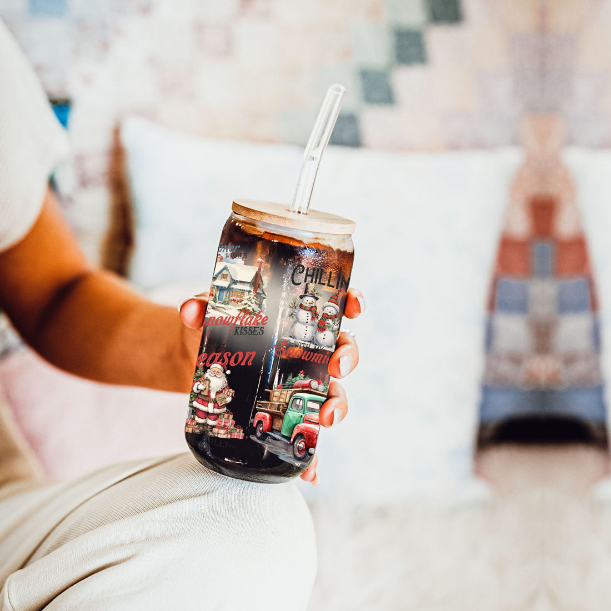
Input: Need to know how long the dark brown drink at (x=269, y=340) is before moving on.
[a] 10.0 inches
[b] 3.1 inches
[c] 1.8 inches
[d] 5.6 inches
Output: d
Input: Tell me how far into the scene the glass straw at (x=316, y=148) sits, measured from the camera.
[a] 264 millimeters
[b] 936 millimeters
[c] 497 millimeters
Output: c
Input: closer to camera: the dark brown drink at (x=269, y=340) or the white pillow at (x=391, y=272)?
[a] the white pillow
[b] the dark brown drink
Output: b
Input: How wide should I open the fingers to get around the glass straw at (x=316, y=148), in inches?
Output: 0.4 inches
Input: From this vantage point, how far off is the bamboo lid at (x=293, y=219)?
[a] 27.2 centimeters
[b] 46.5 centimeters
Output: b
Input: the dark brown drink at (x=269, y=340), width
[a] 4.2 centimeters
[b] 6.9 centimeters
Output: b
